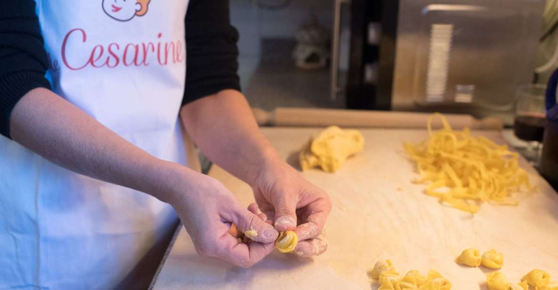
**Question:** Can you estimate how far the pasta dough ball located at <331, 149> is from the wooden rolling pin located at <366, 118>? A rough figure will do.
**Answer:** It comes to 1 foot.

**Question:** Guess how far the glass of red wine is from the lens. A rough figure will do.
**Answer:** I'd say 6 feet.

**Question:** What depth would a depth sensor at the camera report for the pasta dough ball located at <331, 149>? A rough figure will do.
**Answer:** 6 feet, roughly.

**Question:** Quick one: point <126, 4> or the wooden rolling pin, which is farther out from the camera?
**Answer:** I think the wooden rolling pin.

**Question:** What's the distance to point <82, 95> from the camera position? A rough figure will do.
**Answer:** Roughly 5 feet.

**Question:** What is the distance between the camera and point <372, 160>? A rough figure will do.
**Answer:** I'd estimate 6 feet.

**Question:** Is it more than 14 feet from the camera to point <377, 170>? (Y/N)
**Answer:** N

